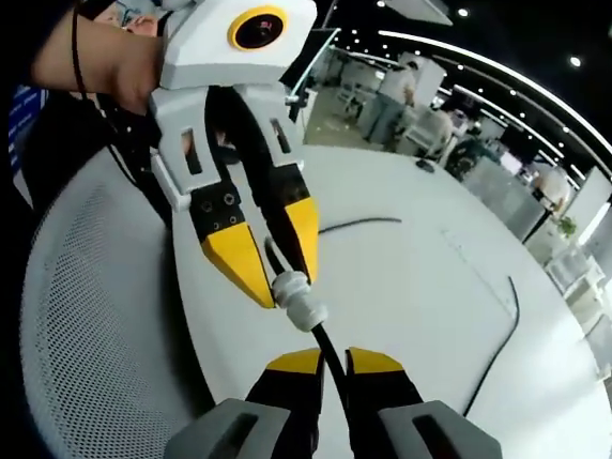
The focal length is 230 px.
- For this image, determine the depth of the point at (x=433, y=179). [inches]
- 32.3 in.
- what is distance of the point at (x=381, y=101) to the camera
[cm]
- Somewhere near 294.9 cm.
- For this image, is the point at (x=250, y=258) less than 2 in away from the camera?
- no
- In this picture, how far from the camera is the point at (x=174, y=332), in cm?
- Close to 21.5 cm.
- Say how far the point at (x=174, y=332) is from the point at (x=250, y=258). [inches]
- Somewhere around 7.8 in.
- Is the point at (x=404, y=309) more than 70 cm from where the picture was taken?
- no
